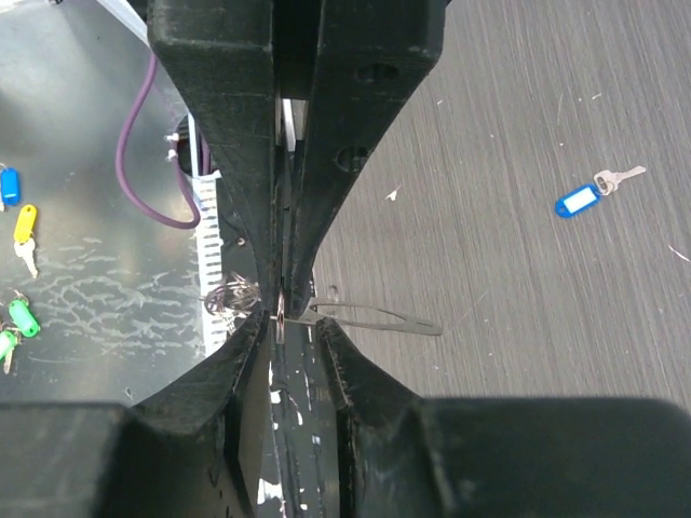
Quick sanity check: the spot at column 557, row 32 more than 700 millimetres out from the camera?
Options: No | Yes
No
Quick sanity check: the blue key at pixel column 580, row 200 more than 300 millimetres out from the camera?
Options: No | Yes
Yes
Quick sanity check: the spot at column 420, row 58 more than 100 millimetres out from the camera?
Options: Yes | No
No
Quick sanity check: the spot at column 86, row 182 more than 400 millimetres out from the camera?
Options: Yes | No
Yes
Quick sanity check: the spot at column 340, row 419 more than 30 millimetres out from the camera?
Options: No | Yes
Yes
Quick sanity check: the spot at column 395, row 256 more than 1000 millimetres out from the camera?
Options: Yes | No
No
